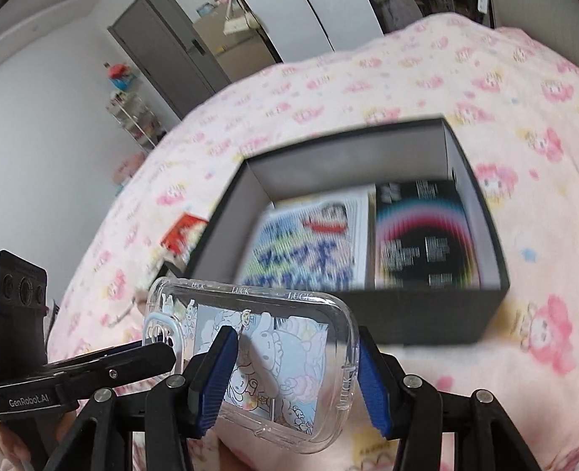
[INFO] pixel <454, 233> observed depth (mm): 216
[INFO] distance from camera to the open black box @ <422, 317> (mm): 153
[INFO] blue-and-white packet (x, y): <304, 245>
